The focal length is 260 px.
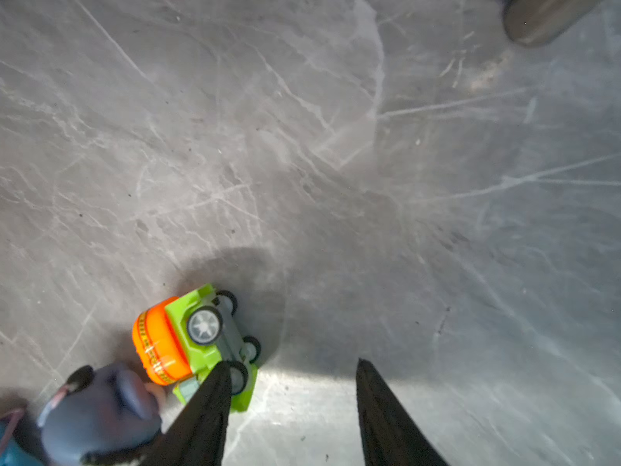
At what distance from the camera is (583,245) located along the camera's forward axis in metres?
0.121

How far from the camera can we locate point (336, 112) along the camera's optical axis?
12.1 cm

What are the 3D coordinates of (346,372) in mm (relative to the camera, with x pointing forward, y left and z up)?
(125, -16, -60)

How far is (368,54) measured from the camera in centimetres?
12.0

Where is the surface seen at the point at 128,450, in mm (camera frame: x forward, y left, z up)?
(97, 69, -77)

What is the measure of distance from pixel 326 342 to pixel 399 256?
5.1 cm

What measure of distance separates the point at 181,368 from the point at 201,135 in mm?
96

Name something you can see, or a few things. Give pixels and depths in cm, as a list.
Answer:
- orange car (188,343): 9.8 cm

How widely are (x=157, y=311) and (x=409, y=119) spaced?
133 millimetres

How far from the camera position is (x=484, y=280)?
122 millimetres

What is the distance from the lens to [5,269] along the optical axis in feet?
0.417

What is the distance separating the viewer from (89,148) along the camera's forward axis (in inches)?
4.88

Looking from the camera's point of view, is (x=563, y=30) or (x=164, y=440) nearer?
(x=164, y=440)

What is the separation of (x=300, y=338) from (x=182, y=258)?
0.068 meters

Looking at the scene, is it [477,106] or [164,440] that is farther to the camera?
[477,106]

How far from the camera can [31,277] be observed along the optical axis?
12.7 centimetres

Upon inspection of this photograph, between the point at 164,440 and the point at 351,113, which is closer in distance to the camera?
the point at 164,440

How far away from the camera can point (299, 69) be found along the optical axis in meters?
0.121
